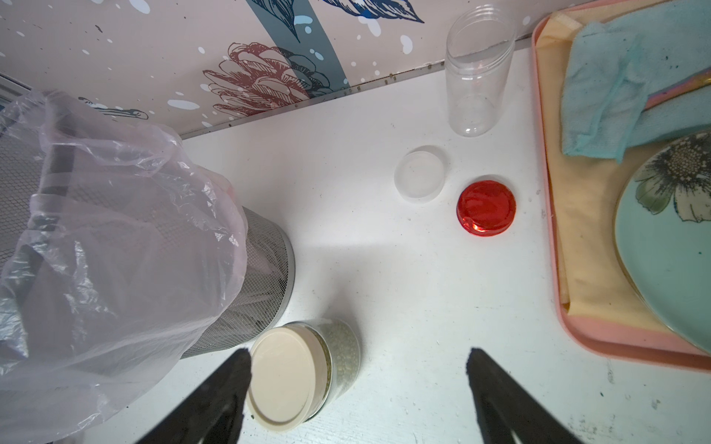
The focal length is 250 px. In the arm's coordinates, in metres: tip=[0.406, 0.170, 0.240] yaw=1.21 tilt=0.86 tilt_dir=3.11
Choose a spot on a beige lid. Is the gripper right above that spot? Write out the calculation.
Beige lid: pixel (290, 370)
Going straight down, the gripper lands at: (426, 329)
Error right in the picture ≈ -0.109 m
Error up in the picture ≈ -0.031 m
Picture right, in the arm's axes = (cos(yaw), sin(yaw)) = (cos(1.21), sin(1.21)) = (0.353, 0.936)
Picture up, in the arm's axes = (-sin(yaw), cos(yaw)) = (-0.936, 0.353)
Move = error right × picture right + error up × picture up = -0.109 × (0.353, 0.936) + (-0.031) × (-0.936, 0.353) = (-0.009, -0.113) m
Goal = tip + move = (0.406, 0.170) + (-0.009, -0.113) = (0.397, 0.057) m
Length of the move = √((-0.009)² + (-0.113)²) = 0.113 m
Lined up (within 0.02 m)? 0.113 ≥ 0.02, so no
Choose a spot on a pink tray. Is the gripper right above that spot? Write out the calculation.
Pink tray: pixel (611, 339)
Going straight down, the gripper lands at: (426, 329)
Error right in the picture ≈ 0.169 m
Error up in the picture ≈ -0.004 m
Picture right, in the arm's axes = (cos(yaw), sin(yaw)) = (cos(1.21), sin(1.21)) = (0.353, 0.936)
Picture up, in the arm's axes = (-sin(yaw), cos(yaw)) = (-0.936, 0.353)
Move = error right × picture right + error up × picture up = 0.169 × (0.353, 0.936) + (-0.004) × (-0.936, 0.353) = (0.063, 0.157) m
Goal = tip + move = (0.406, 0.170) + (0.063, 0.157) = (0.469, 0.327) m
Length of the move = √(0.063² + 0.157²) = 0.169 m
Lined up (within 0.02 m)? 0.169 ≥ 0.02, so no
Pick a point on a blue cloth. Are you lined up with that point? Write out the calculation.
Blue cloth: pixel (635, 54)
Going straight down, the gripper lands at: (426, 329)
Error right in the picture ≈ 0.242 m
Error up in the picture ≈ 0.260 m
Picture right, in the arm's axes = (cos(yaw), sin(yaw)) = (cos(1.21), sin(1.21)) = (0.353, 0.936)
Picture up, in the arm's axes = (-sin(yaw), cos(yaw)) = (-0.936, 0.353)
Move = error right × picture right + error up × picture up = 0.242 × (0.353, 0.936) + 0.260 × (-0.936, 0.353) = (-0.158, 0.318) m
Goal = tip + move = (0.406, 0.170) + (-0.158, 0.318) = (0.248, 0.488) m
Length of the move = √((-0.158)² + 0.318²) = 0.355 m
Lined up (within 0.02 m)? 0.355 ≥ 0.02, so no
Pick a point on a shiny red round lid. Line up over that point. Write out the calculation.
Shiny red round lid: pixel (487, 202)
Going straight down, the gripper lands at: (426, 329)
Error right in the picture ≈ 0.083 m
Error up in the picture ≈ 0.134 m
Picture right, in the arm's axes = (cos(yaw), sin(yaw)) = (cos(1.21), sin(1.21)) = (0.353, 0.936)
Picture up, in the arm's axes = (-sin(yaw), cos(yaw)) = (-0.936, 0.353)
Move = error right × picture right + error up × picture up = 0.083 × (0.353, 0.936) + 0.134 × (-0.936, 0.353) = (-0.096, 0.125) m
Goal = tip + move = (0.406, 0.170) + (-0.096, 0.125) = (0.310, 0.295) m
Length of the move = √((-0.096)² + 0.125²) = 0.158 m
Lined up before the move (within 0.02 m)? 0.158 ≥ 0.02, so no
